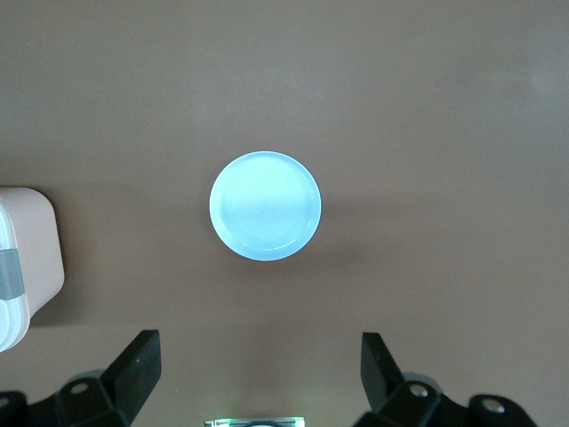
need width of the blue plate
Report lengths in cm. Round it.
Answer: approximately 19 cm
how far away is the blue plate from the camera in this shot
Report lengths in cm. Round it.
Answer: approximately 58 cm
